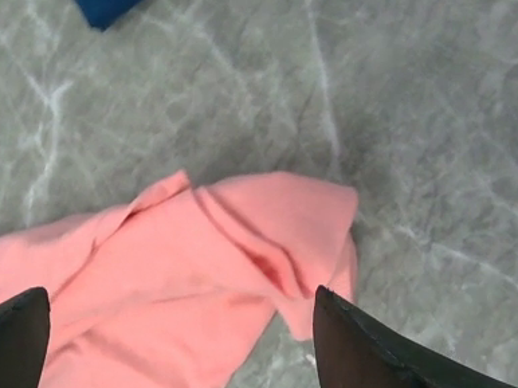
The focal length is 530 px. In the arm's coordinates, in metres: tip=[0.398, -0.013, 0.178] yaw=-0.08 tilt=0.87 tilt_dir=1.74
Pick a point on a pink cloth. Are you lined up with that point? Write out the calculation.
Pink cloth: at (167, 285)
Spot straight below the gripper: (250, 268)
Offset right in the picture ~ -0.048 m
Offset up in the picture ~ -0.012 m
Picture right, in the arm's axes = (cos(yaw), sin(yaw)) = (cos(-0.08), sin(-0.08)) = (0.997, -0.080)
Picture up, in the arm's axes = (-sin(yaw), cos(yaw)) = (0.080, 0.997)
Move = offset right * picture right + offset up * picture up = -0.048 * (0.997, -0.080) + (-0.012) * (0.080, 0.997) = (-0.049, -0.008) m
Target = tip + move = (0.398, -0.013) + (-0.049, -0.008) = (0.349, -0.021) m
Distance to move = sqrt((-0.049)**2 + (-0.008)**2) = 0.050 m
Lined up (within 0.02 m)? 0.050 >= 0.02, so no
